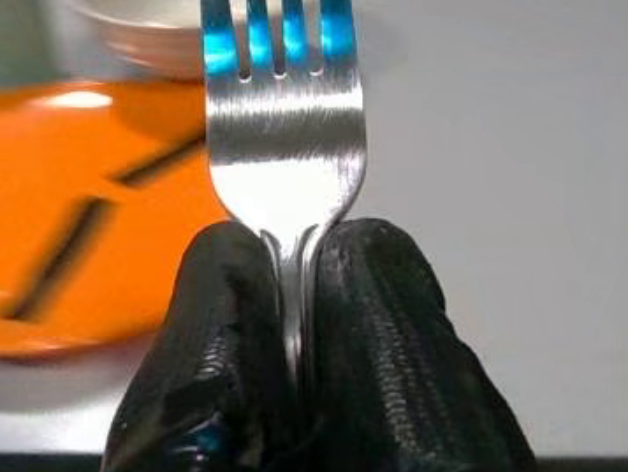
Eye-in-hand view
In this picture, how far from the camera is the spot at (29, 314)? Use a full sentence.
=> Seen from the camera, the spot at (29, 314) lies at a depth of 29.1 cm.
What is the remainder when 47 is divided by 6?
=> The remainder is 5.
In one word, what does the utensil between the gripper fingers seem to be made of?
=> Metal
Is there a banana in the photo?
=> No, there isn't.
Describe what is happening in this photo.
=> Two black gripper fingers are holding a fork upright by its handle, with blue light reflected on its tines. Behind it, a blurry orange plate or dish with dark marks or strips on it sits on a pale surface. Part of a bowl can be seen at the top left.
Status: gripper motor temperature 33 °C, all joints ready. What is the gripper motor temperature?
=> The gripper motor temperature is 33 °C.
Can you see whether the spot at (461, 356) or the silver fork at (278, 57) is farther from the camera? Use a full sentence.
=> Between the spot at (461, 356) and the silver fork at (278, 57), the one lying at greater depth is the silver fork at (278, 57).
